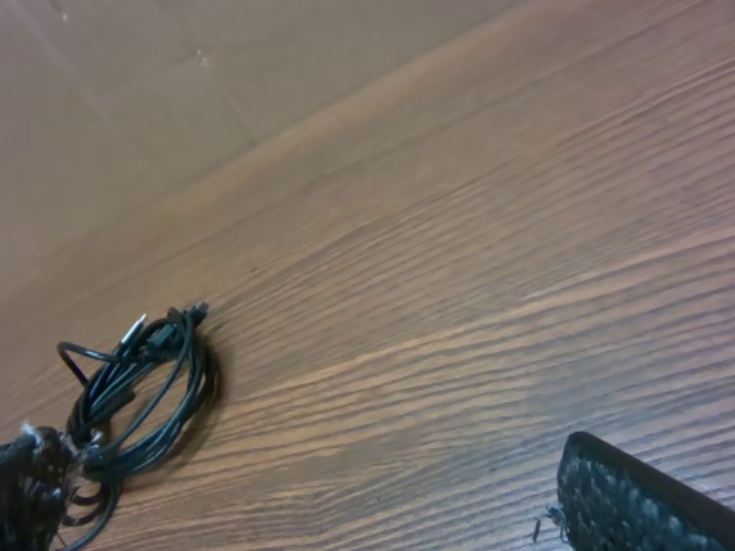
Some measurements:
As seen in the photo, which lies farther from the camera: the point at (114, 26) or the point at (124, 366)?
the point at (114, 26)
Estimate how far from the lens the point at (429, 400) is. Report lengths in meters.
0.249 m
From the camera's viewpoint, is the point at (62, 227) closer in than the point at (605, 136)?
no
Which one is deeper in the image, the point at (58, 75) or the point at (506, 58)?
the point at (58, 75)
